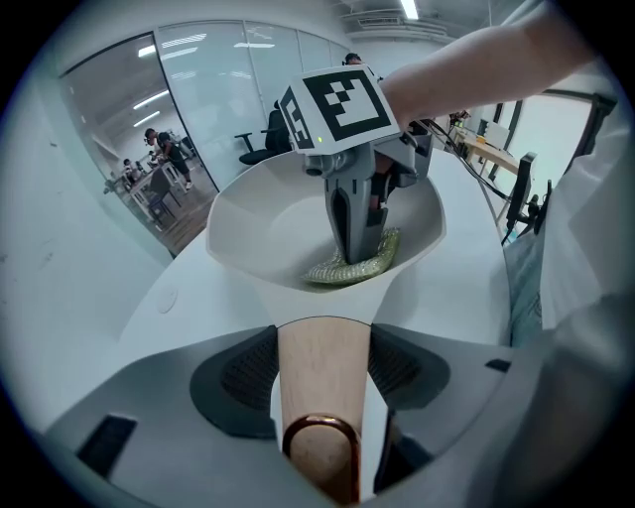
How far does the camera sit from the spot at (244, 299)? It's roughly 20.5 centimeters from the lens.
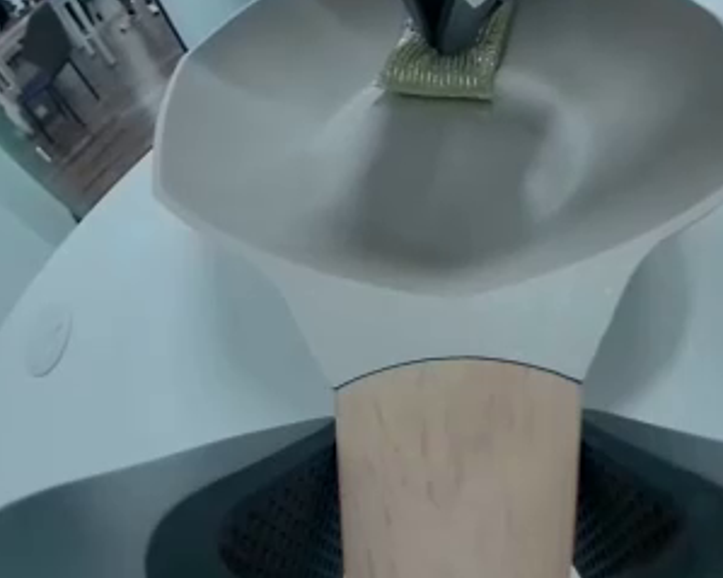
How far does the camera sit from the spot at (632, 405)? It's roughly 14.2 centimeters from the lens.
